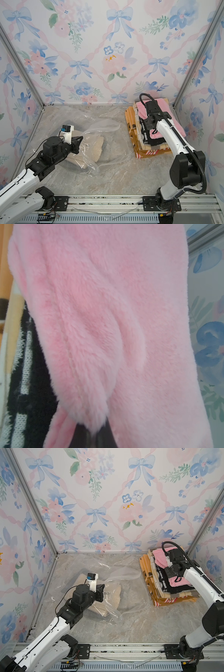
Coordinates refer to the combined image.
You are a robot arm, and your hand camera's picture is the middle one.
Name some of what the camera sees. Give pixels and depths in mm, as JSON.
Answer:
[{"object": "pink blanket", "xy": [109, 321], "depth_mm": 87}]

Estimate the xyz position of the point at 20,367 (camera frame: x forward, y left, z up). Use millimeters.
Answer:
(126, 100, -32)

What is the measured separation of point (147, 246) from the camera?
0.127 metres

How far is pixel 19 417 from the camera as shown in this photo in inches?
4.66

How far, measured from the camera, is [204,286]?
1.192ft

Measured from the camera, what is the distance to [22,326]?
0.435ft

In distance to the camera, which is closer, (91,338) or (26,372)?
(91,338)

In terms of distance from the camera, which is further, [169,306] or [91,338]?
[169,306]

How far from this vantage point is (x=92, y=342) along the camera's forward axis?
0.253 ft

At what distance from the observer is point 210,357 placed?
32.0 centimetres

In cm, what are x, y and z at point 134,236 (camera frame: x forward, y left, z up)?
(11.8, -2.0, 8.5)

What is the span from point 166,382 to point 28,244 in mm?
151

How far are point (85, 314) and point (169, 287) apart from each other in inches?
3.95

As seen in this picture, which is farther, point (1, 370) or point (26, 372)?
point (1, 370)

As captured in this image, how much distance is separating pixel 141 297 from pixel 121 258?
3.5 centimetres

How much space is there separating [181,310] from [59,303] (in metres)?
0.124

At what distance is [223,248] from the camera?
0.342 m

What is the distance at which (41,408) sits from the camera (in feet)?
0.406
